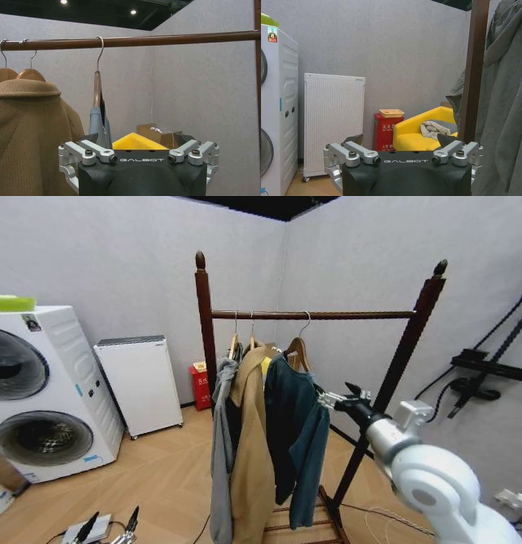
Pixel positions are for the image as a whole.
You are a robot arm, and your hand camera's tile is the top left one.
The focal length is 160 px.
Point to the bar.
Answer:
[163,39]

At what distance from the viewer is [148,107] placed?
1.29 meters

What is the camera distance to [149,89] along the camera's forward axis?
129.5 centimetres

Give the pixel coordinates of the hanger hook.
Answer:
[102, 44]
